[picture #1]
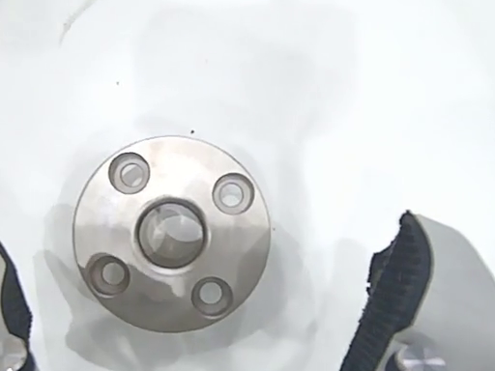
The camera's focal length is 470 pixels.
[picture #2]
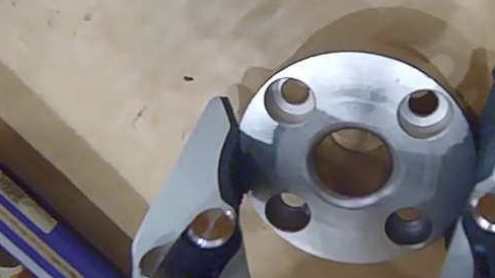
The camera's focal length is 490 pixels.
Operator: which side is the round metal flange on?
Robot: Right.
